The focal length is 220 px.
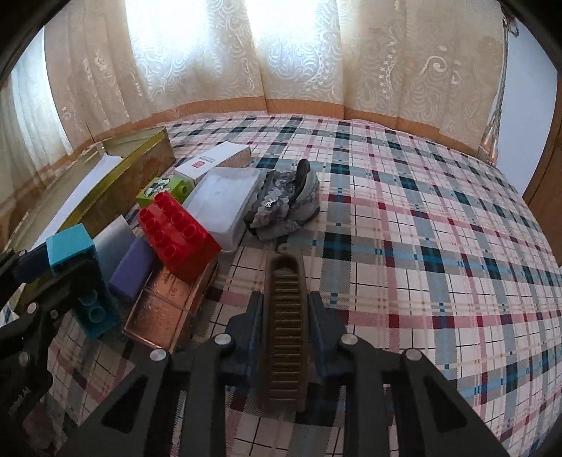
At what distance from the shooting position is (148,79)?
299 millimetres

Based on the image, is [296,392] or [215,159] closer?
[296,392]

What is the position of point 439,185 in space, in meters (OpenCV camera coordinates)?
(0.198, -0.072, 0.214)

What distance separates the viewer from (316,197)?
0.155 meters

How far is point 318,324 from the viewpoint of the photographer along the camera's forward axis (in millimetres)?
91

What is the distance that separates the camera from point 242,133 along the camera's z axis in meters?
0.304

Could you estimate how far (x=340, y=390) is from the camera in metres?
0.094

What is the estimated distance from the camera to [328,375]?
66 millimetres

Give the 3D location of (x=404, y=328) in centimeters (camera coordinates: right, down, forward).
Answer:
(7.7, 5.5, 11.4)

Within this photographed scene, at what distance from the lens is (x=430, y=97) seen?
0.820ft

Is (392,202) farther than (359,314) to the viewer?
Yes

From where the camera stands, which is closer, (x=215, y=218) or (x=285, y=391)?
(x=285, y=391)

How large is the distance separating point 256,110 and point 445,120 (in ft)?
1.221

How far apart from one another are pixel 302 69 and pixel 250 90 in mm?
109

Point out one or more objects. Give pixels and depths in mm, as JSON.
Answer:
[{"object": "plaid bed", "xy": [421, 246], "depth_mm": 155}, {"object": "comb-like tray", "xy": [286, 316], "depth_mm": 109}]

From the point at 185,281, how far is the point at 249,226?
0.197 feet

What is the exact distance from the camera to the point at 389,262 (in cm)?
14.7

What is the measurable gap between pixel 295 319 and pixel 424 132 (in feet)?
1.362
